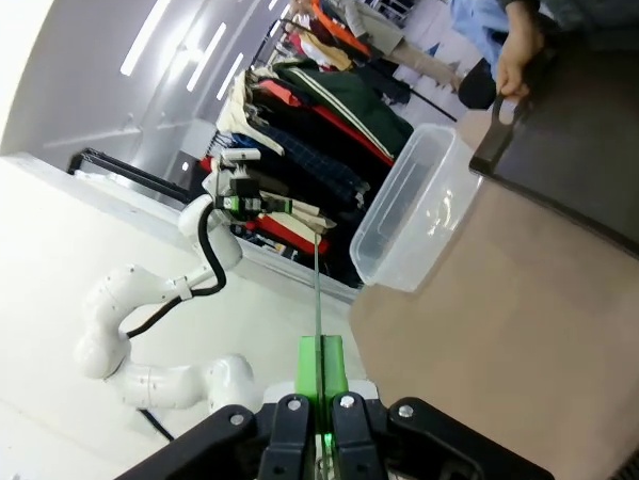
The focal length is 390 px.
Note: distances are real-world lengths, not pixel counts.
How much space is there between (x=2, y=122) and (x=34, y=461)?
7.606ft

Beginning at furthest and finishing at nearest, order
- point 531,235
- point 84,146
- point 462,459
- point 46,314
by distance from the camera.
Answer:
point 84,146 → point 46,314 → point 531,235 → point 462,459

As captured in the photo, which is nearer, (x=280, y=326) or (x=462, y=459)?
(x=462, y=459)

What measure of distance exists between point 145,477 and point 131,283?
810 millimetres

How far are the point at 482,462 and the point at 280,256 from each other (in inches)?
90.48

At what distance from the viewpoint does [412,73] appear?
3977mm

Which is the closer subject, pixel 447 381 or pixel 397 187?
pixel 447 381

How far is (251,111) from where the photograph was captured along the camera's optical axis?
5.867ft

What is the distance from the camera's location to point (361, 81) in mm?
1692

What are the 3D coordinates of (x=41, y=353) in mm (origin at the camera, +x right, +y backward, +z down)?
(-1791, -1936, 718)

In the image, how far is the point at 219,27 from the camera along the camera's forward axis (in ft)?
15.608

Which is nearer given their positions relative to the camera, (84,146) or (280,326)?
(280,326)

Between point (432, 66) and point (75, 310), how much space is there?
3181mm

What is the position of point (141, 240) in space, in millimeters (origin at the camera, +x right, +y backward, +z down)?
(-891, -1786, -1)

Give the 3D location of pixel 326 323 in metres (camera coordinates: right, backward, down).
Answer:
(0.041, -2.048, 0.452)

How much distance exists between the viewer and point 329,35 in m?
3.291

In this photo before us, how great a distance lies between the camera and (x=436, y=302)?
25.37 inches

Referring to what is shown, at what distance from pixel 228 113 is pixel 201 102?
197.33 inches

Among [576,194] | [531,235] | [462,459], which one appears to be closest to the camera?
[462,459]

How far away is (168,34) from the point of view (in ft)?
10.542

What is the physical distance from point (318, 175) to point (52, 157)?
6.307 ft

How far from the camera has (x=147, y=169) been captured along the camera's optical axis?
489.2 centimetres

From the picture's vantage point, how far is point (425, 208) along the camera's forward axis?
0.640 m
